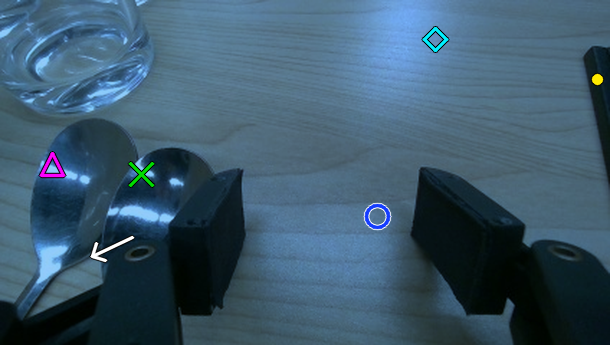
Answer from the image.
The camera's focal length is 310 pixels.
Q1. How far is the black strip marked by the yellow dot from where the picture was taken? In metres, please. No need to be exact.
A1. ~0.14 metres.

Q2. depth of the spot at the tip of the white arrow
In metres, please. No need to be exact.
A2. ~0.10 metres.

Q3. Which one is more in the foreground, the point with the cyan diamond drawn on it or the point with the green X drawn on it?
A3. The point with the green X drawn on it.

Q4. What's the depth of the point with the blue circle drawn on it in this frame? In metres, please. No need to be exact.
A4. ~0.11 metres.

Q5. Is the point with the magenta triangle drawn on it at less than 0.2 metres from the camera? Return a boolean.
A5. True

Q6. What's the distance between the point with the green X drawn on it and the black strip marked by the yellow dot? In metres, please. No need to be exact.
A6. ~0.19 metres.

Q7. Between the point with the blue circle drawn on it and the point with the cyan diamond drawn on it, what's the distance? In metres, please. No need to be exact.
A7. ~0.10 metres.

